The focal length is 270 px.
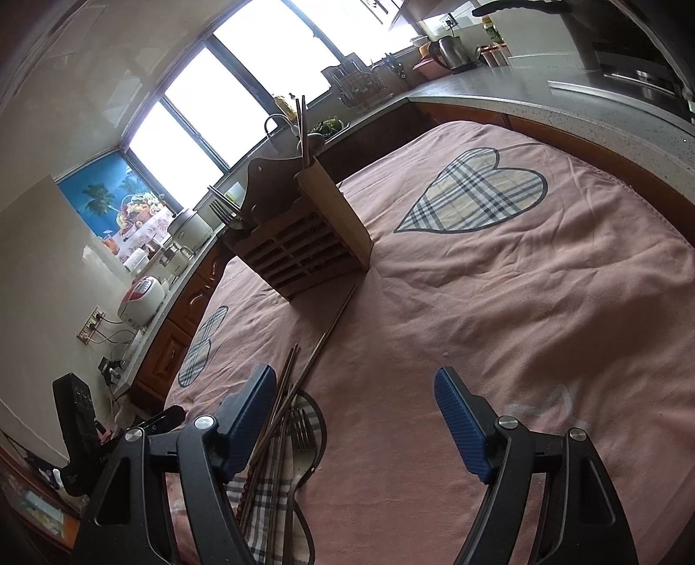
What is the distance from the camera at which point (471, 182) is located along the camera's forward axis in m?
0.295

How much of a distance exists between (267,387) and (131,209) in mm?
2568

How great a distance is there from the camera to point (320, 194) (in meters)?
0.275

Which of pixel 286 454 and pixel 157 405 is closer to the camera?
pixel 286 454

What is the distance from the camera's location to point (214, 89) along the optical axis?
4.830ft

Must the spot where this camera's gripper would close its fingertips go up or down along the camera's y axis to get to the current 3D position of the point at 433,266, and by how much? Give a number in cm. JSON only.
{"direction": "up", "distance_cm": 6.6}

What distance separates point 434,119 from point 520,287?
3.474 ft

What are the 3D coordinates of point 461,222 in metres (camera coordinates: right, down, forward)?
(0.117, -0.082, 0.266)

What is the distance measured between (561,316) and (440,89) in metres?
0.988

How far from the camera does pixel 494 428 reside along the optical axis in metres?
0.070

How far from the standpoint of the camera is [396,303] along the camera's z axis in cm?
24.8

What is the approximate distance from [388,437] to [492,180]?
0.977ft

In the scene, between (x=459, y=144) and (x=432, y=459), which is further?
(x=459, y=144)

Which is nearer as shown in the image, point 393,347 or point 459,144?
point 393,347

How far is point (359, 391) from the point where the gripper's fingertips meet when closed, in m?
0.085

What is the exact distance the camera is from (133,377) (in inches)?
30.99

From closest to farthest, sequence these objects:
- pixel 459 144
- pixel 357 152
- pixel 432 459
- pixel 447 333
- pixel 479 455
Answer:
pixel 479 455 < pixel 432 459 < pixel 447 333 < pixel 459 144 < pixel 357 152

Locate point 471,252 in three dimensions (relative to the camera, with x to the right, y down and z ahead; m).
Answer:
(0.109, -0.042, 0.227)

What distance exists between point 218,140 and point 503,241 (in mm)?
2428

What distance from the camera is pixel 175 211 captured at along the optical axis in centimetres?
210.8

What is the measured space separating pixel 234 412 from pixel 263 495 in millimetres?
176

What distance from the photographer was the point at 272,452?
8.50 inches

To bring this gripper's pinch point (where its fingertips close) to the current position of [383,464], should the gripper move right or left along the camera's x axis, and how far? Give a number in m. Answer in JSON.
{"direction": "right", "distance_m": 0.019}

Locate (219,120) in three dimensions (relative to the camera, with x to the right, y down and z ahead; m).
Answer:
(-1.124, -1.495, 1.671)

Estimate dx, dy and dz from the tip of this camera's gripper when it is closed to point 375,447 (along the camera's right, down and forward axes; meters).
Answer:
(0.014, 0.068, 0.037)

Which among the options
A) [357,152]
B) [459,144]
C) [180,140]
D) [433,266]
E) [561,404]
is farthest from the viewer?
[180,140]

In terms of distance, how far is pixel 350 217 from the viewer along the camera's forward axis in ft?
1.053
